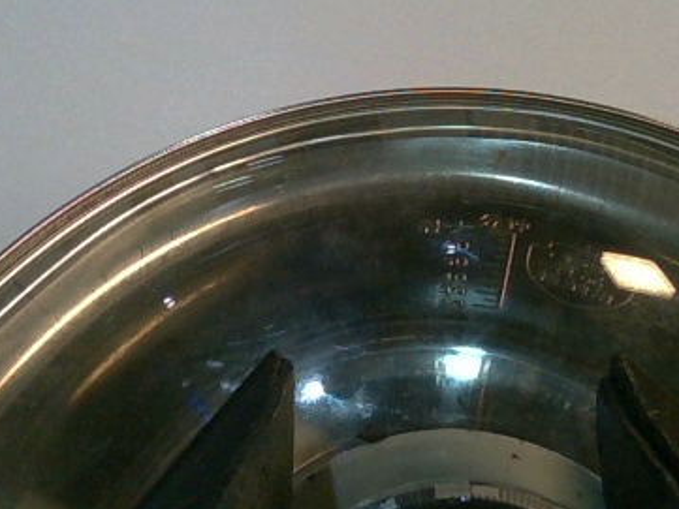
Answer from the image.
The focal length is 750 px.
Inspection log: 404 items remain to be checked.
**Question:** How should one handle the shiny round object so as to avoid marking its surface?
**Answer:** Grip it gently by its rim.

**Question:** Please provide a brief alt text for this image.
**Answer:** A close view of a glossy, round object with a ridged rim between two dark gripper fingers.

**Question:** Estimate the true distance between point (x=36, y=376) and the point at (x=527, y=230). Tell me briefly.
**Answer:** Approximately 4.6 inches.

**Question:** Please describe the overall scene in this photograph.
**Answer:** A large, round, shiny object with a ridged rim fills most of the view against a plain pale background. Its dark, glossy surface bears faint markings and several bright reflections. Two dark gripper fingers extend into the frame from the bottom.

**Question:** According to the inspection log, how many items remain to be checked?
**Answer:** 404 items

